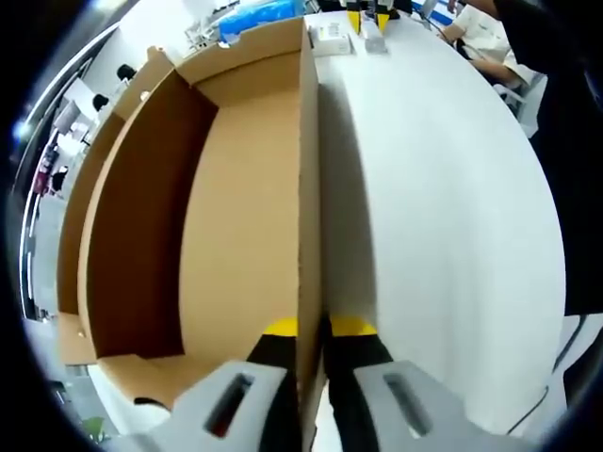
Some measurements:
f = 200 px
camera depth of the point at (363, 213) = 5.6 inches.
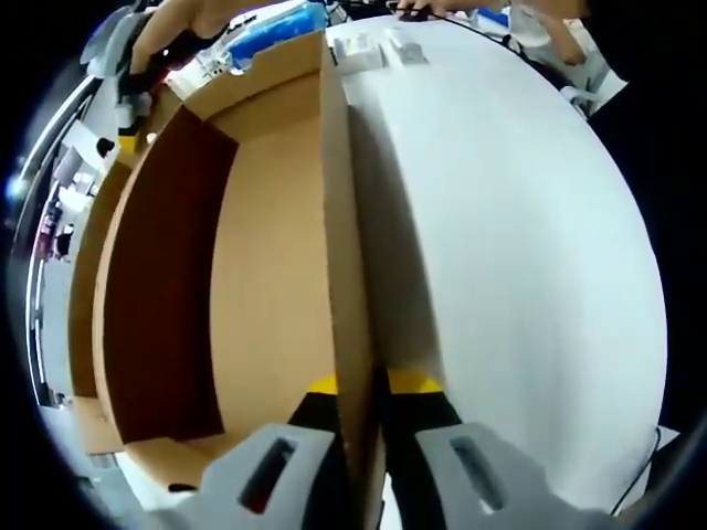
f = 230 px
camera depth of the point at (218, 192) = 7.2 inches.
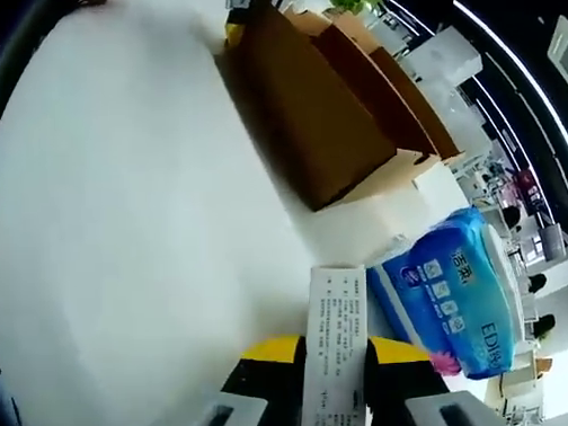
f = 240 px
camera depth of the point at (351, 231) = 8.8 inches.
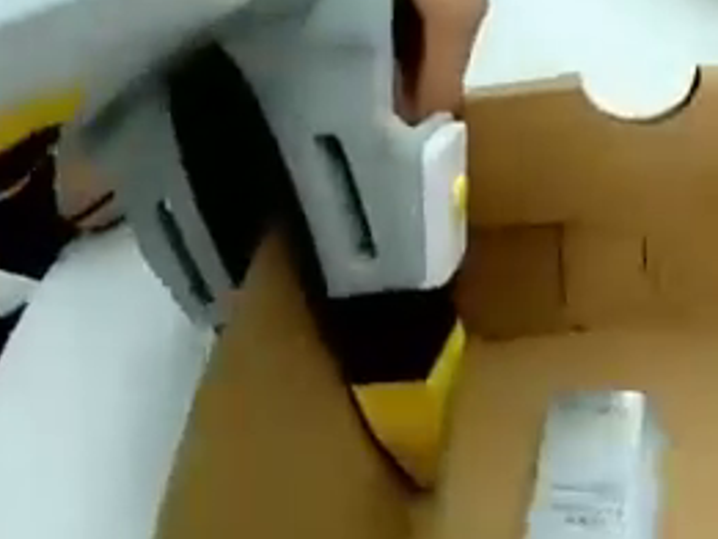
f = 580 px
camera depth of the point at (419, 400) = 5.0 inches.
